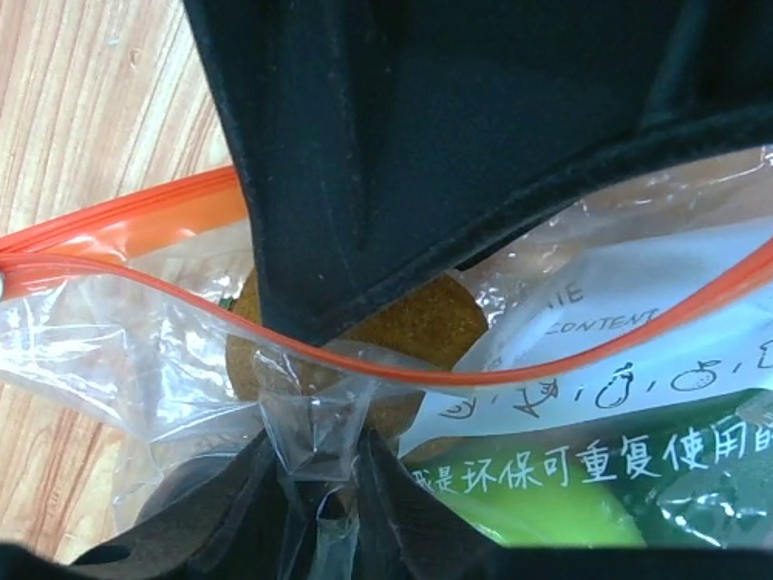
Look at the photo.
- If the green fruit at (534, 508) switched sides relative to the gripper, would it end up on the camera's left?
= yes
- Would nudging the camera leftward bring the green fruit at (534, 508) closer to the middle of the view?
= no
